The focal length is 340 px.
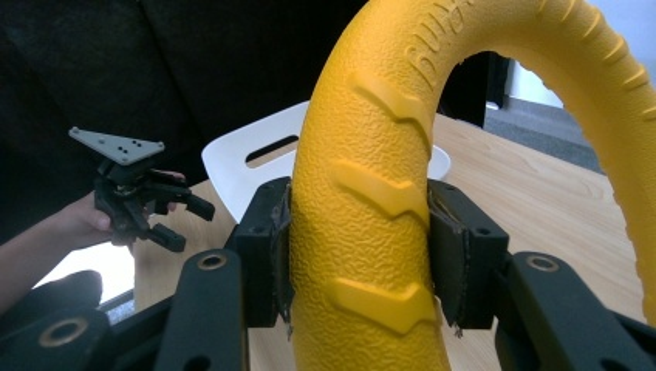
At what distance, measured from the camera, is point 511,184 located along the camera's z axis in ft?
1.518

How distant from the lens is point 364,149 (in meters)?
0.081

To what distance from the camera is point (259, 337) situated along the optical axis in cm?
35.5

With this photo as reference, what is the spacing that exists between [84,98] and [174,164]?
371mm

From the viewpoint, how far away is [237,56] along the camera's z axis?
1279mm

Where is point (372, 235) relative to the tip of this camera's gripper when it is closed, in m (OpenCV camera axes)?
(0.001, 0.005, -0.035)

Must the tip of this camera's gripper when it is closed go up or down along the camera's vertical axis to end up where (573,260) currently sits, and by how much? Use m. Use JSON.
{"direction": "down", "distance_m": 0.073}

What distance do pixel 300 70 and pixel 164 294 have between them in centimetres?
118.9

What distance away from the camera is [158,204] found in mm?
448

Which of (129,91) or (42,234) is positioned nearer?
(42,234)

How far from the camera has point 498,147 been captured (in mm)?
539

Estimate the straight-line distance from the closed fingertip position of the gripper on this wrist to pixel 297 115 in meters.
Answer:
0.376

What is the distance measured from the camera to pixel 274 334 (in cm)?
35.4

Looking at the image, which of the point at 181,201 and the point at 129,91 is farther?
the point at 129,91

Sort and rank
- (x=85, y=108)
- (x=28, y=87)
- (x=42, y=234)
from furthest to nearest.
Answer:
(x=85, y=108) → (x=28, y=87) → (x=42, y=234)

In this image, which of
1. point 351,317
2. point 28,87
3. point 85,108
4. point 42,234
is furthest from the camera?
point 85,108

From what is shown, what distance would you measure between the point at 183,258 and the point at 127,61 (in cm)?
92.7

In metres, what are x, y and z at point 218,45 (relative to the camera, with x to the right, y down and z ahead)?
(-0.397, -0.511, 1.226)

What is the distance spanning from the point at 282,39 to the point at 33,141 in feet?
3.004

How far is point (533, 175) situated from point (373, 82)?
18.63 inches

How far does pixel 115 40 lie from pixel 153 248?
880 millimetres

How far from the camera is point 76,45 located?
1013mm

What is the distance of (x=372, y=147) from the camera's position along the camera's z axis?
0.081m

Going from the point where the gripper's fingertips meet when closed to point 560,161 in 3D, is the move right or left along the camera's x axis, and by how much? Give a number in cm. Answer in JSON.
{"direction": "right", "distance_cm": 32.7}

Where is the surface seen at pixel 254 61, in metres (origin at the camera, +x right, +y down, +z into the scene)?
(-0.286, -0.488, 1.318)

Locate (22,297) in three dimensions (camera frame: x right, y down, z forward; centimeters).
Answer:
(-42.4, 15.6, 46.4)

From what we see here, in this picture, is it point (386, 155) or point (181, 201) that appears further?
point (181, 201)
